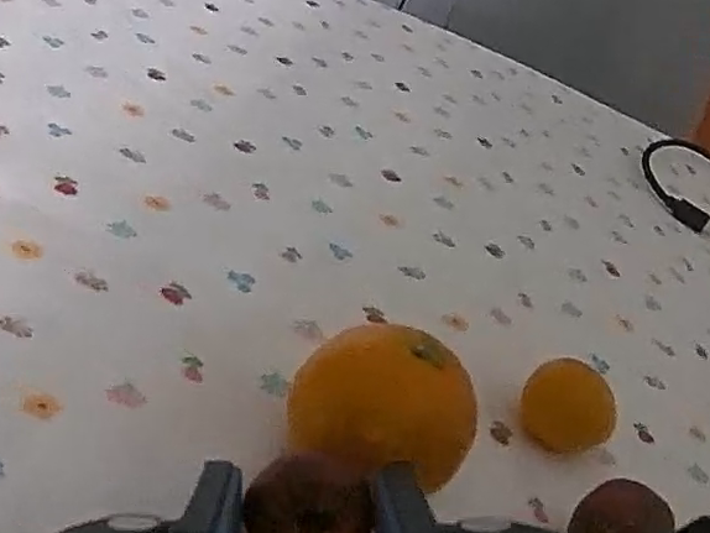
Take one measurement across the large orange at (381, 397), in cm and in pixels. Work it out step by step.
Physical size ≈ 3.8 cm
Opposite edges: (297, 371), (476, 427)
Apparent size = √((476 − 297)² + (427 − 371)²) = 188 px
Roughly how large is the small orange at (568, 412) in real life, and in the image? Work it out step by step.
Physical size ≈ 2.5 cm
Opposite edges: (553, 360), (579, 451)
Apparent size = √((579 − 553)² + (451 − 360)²) = 95 px
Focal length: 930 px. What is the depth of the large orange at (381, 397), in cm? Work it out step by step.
Distance from the camera = focal length × physical size ÷ apparent size = 930 × 3.8 ÷ 188 = 18.8 cm
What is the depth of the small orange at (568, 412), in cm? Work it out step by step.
Distance from the camera = focal length × physical size ÷ apparent size = 930 × 2.5 ÷ 95 = 24.5 cm
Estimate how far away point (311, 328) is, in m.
0.23
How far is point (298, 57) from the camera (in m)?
0.38
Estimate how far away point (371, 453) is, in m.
0.18
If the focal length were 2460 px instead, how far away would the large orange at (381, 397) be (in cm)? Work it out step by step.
Distance from the camera = focal length × physical size ÷ apparent size = 2460 × 3.8 ÷ 188 = 49.7 cm
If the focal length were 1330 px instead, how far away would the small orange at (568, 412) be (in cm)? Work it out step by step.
Distance from the camera = focal length × physical size ÷ apparent size = 1330 × 2.5 ÷ 95 = 35.0 cm
